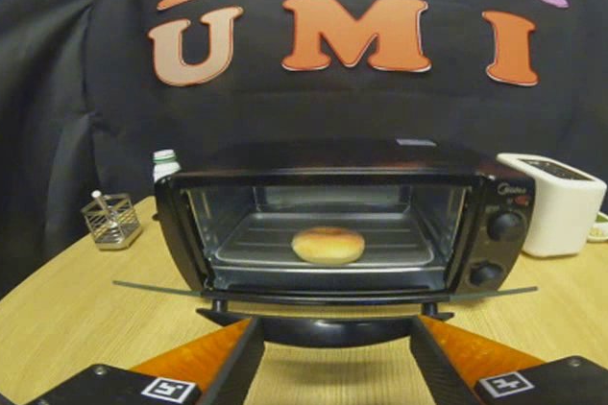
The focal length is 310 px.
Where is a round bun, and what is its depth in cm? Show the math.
Position in the image: (323, 245)
Edge pixels: (292, 245), (364, 245)
Size in pixels = 364 − 292 = 72 px
Actual size ≈ 7.2 cm
Depth = focal length × actual size / size in pixels = 310 × 7.2 / 72 = 31.0 cm
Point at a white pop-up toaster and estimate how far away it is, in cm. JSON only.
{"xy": [571, 190], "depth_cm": 36.1}
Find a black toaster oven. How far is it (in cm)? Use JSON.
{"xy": [434, 204], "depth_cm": 34.3}
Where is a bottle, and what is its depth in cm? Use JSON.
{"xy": [165, 156], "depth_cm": 43.2}
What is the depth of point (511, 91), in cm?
65.4
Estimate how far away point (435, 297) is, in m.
0.311
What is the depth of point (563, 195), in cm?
36.7
